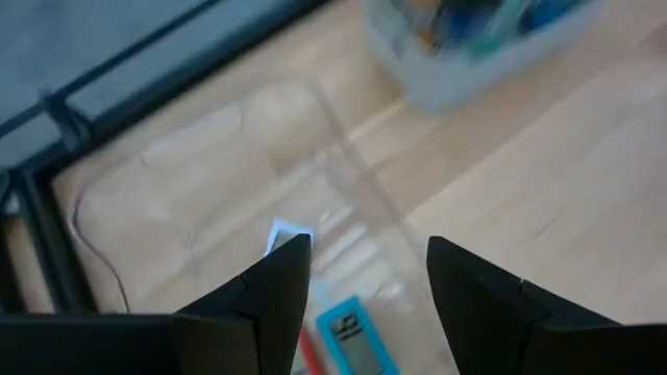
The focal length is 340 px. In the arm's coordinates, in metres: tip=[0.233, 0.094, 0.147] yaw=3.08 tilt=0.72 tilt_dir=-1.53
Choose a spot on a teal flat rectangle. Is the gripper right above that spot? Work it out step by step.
Teal flat rectangle: at (351, 339)
Going straight down, the gripper lands at: (369, 289)
Error right in the image ≈ -0.014 m
Error up in the image ≈ -0.035 m
Image right, in the arm's axes = (cos(yaw), sin(yaw)) = (cos(3.08), sin(3.08)) = (-0.998, 0.062)
Image up, in the arm's axes = (-sin(yaw), cos(yaw)) = (-0.062, -0.998)
Move = error right × image right + error up × image up = -0.014 × (-0.998, 0.062) + (-0.035) × (-0.062, -0.998) = (0.016, 0.034) m
Goal = tip + move = (0.233, 0.094) + (0.016, 0.034) = (0.249, 0.128) m
Length of the move = √(0.016² + 0.034²) = 0.038 m
Lined up (within 0.02 m)? 0.038 ≥ 0.02, so no
